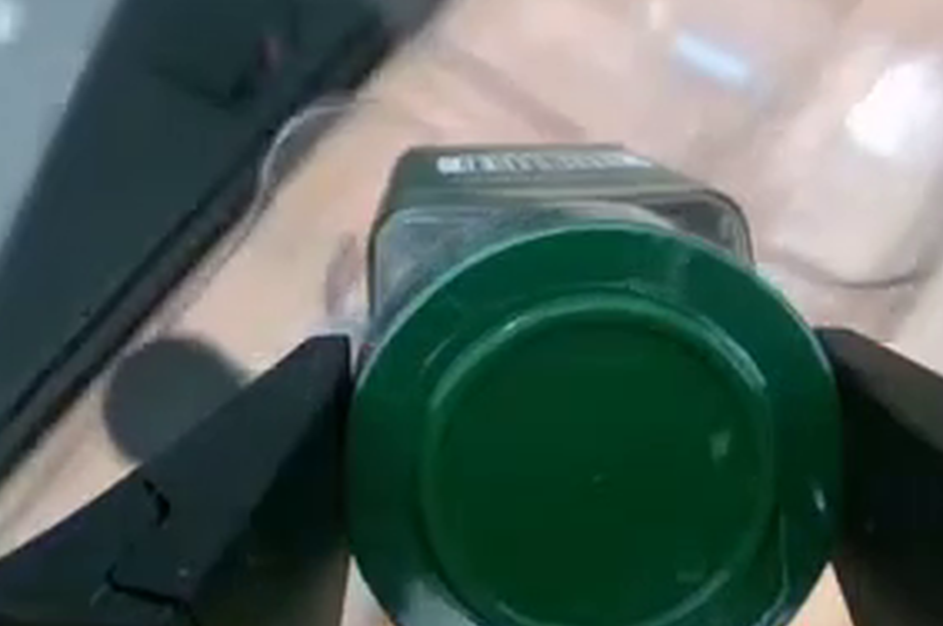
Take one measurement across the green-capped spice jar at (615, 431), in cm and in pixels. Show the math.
True size: about 4.1 cm
Opposite edges: (348, 431), (838, 431)
Size in pixels = 838 - 348 = 490 px
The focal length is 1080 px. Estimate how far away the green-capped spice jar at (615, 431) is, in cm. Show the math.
Depth = focal length * true size / size in pixels = 1080 * 4.1 / 490 = 9.0 cm
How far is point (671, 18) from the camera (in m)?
0.50
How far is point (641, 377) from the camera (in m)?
0.09
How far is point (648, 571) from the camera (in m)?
0.09
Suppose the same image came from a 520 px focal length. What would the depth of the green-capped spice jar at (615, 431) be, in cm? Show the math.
Depth = focal length * true size / size in pixels = 520 * 4.1 / 490 = 4.4 cm
